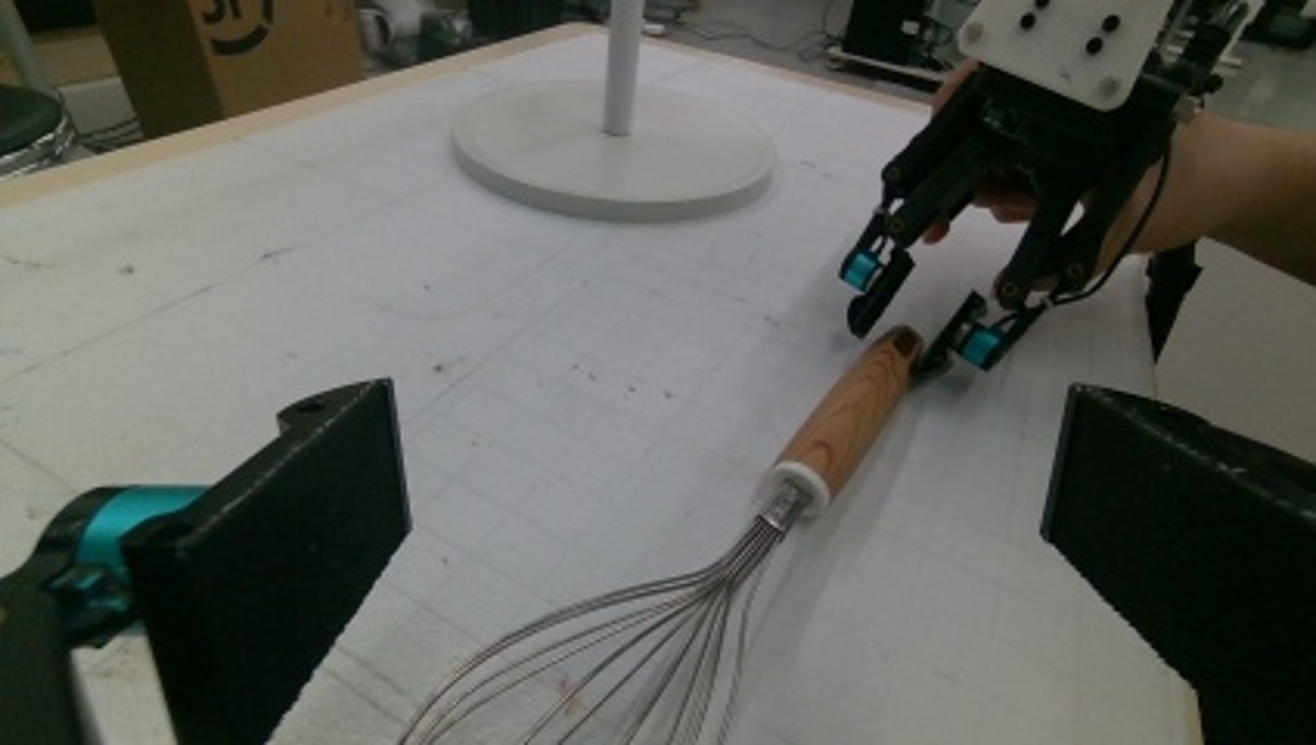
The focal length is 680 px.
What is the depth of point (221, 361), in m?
0.252
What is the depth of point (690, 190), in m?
0.384
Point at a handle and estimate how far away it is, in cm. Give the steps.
Pixel: (845, 417)
Opposite edges: (829, 392), (881, 431)
Apparent span = sqrt((881 - 829)^2 + (431 - 392)^2) = 65 px
True span: about 2.3 cm
Depth = focal length * true span / apparent span = 680 * 2.3 / 65 = 24.1 cm
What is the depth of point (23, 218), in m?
0.311
